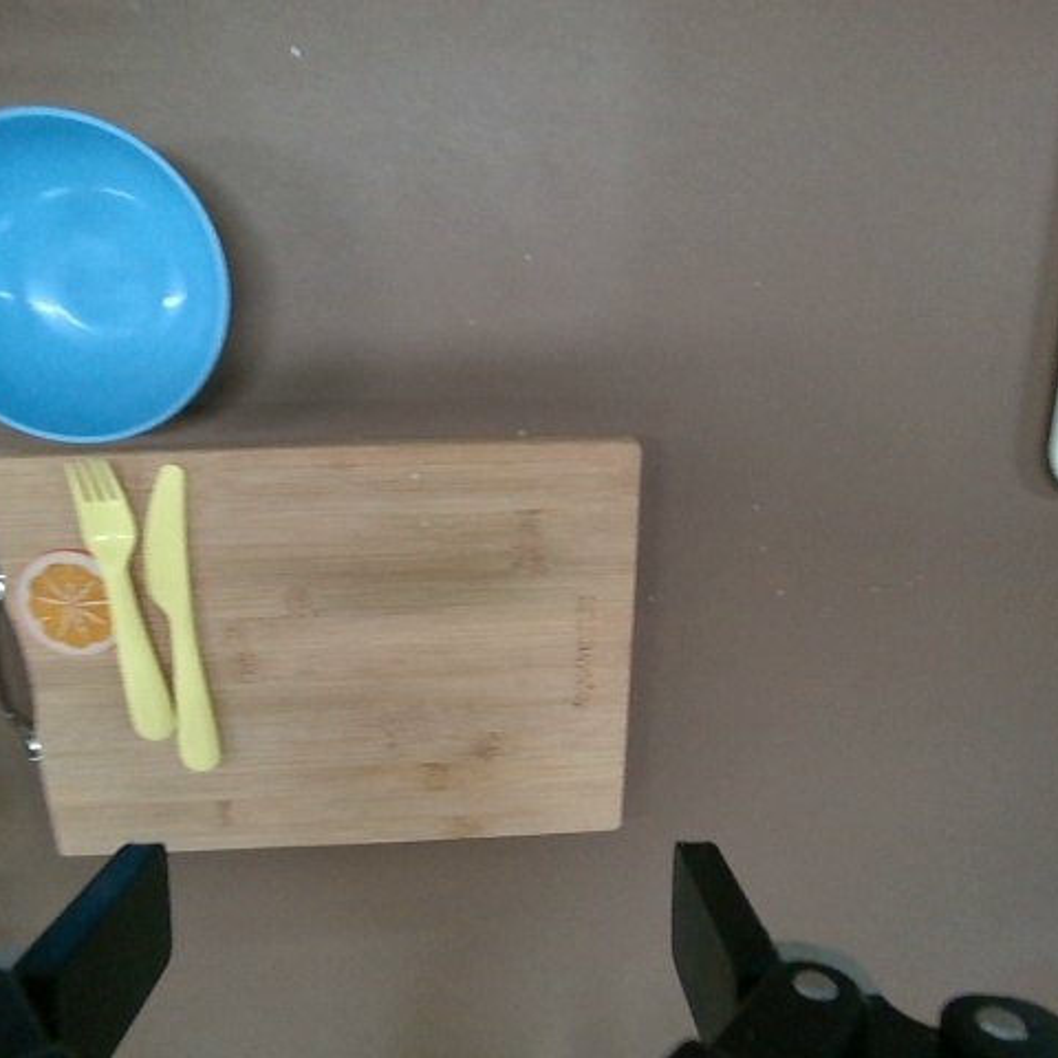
1. To protect a centred gripper from the orange at (65, 616), on which side should a bumper pad go, left or right?
Left.
2. If you were moving the orange at (65, 616) instead, would you move it left or right, as the camera sees it, to put it dead centre?
Right.
